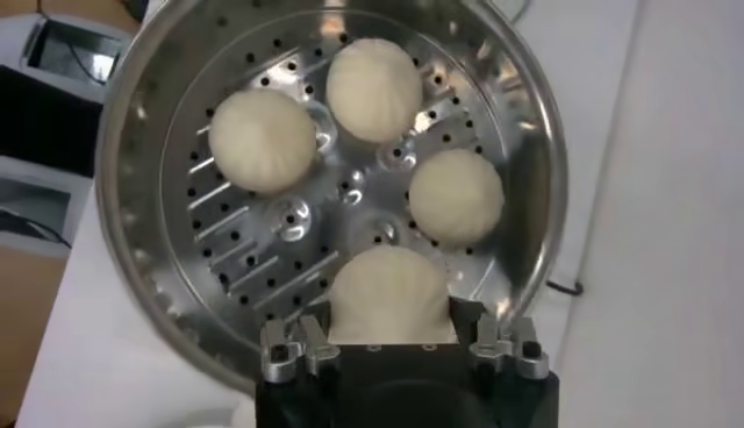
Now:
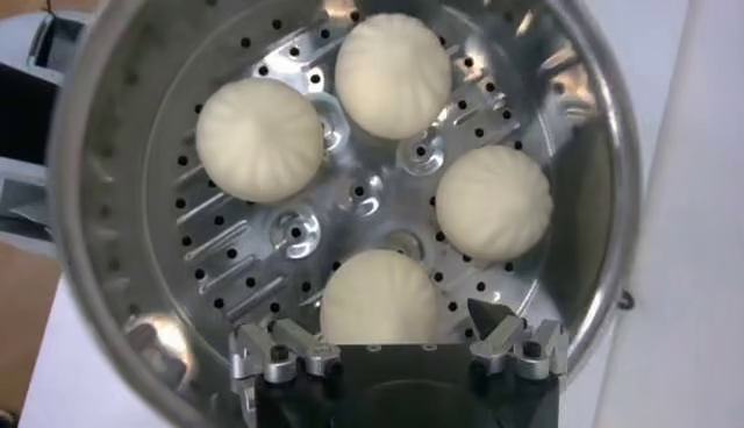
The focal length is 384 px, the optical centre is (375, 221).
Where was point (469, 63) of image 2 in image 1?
[438, 80]
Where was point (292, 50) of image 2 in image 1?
[290, 65]
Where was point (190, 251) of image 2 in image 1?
[199, 233]
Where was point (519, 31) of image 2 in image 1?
[479, 56]
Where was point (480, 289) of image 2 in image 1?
[447, 270]
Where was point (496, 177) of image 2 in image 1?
[457, 175]
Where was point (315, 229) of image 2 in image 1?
[307, 216]
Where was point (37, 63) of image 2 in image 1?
[30, 64]
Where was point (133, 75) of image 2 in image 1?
[153, 84]
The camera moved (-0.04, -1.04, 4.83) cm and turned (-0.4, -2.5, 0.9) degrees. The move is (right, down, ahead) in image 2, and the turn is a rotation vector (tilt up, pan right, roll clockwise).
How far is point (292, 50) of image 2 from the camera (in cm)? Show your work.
Match in image 1: (290, 65)
Lens distortion: small
Without the rotation = (290, 65) rotated by (0.4, 2.5, -0.9) degrees = (305, 64)
Disparity in y = 64 − 50 = 14 px
Pixels from centre = 64 − 221 = -157 px
Depth = (focal length × move down − pixels from centre × move ahead) ÷ disparity = (384 × (-1.04) − (-157) × 4.83) ÷ 14 = (-399.36 − (-758.31)) ÷ 14 = 358.95 ÷ 14 = 25.6 cm
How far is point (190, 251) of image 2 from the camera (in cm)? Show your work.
Match in image 1: (199, 233)
Lens distortion: small
Without the rotation = (199, 233) rotated by (0.4, 2.5, -0.9) degrees = (219, 233)
Disparity in x = 219 − 190 = 29 px
Pixels from centre = 219 − 375 = -156 px
Depth = (focal length × move right − pixels from centre × move ahead) ÷ disparity = (384 × (-0.04) − (-156) × 4.83) ÷ 29 = (-15.36 − (-753.48)) ÷ 29 = 738.12 ÷ 29 = 25.5 cm
